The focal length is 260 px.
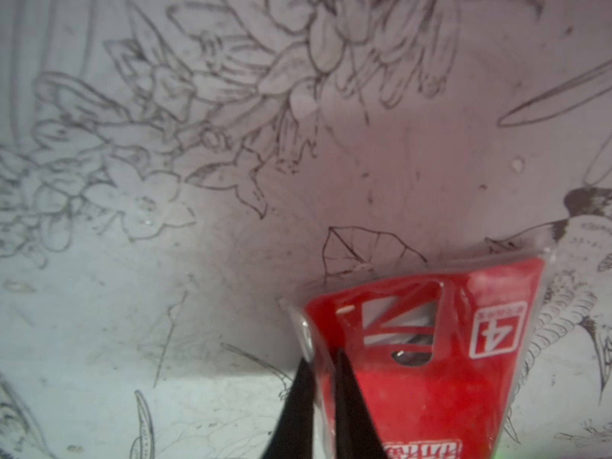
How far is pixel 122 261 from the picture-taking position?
7.2 cm

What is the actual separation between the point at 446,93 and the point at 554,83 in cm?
2.8

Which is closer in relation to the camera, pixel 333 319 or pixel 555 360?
pixel 333 319

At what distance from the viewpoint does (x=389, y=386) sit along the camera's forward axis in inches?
3.68

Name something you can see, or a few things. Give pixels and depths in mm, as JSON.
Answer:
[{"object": "packet", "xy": [420, 389], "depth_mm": 95}]

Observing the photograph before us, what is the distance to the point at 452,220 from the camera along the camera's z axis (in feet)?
0.241

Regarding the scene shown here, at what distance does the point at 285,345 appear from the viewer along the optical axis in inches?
3.60

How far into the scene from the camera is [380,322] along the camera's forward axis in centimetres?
8.5

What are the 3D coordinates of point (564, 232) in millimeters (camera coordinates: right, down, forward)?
(85, 1, 79)

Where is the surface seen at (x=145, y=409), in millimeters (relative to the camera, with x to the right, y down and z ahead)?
(-59, 62, 101)

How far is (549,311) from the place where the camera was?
0.096 metres

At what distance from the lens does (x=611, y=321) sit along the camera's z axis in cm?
10.3

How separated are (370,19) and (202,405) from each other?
0.413 feet

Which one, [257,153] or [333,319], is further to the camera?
[333,319]

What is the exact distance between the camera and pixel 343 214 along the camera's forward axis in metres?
0.070

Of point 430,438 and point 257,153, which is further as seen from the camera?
point 430,438

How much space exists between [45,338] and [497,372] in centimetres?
15.2

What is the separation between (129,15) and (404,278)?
0.087m
